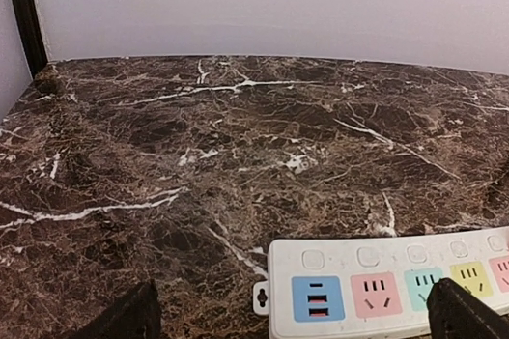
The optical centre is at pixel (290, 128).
(1) Determine where the power strip lies with respect to the gripper's fingertips, reporting x, y, z in centimeters with camera axes x right, y down, z forward.
Solution: (3.2, 5.8, 11.4)
